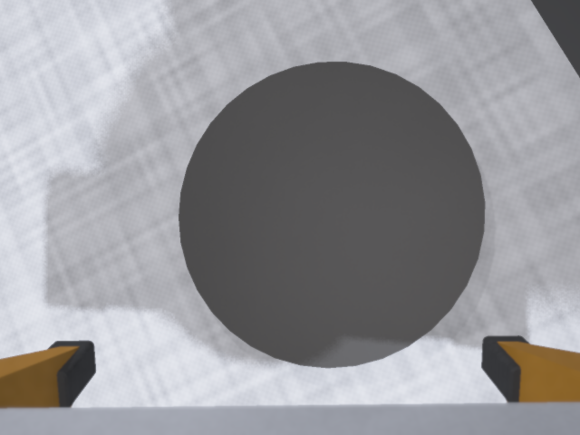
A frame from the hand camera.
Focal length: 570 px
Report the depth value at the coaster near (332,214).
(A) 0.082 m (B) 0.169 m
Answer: (B)
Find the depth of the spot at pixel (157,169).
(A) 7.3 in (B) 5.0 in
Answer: (A)
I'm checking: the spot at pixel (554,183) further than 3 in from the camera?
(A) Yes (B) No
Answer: (A)
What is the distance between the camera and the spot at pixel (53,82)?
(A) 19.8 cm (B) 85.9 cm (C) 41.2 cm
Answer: (A)
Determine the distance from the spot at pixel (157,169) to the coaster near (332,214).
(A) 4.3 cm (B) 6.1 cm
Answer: (B)
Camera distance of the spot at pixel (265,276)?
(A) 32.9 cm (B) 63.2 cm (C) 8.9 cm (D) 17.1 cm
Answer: (D)
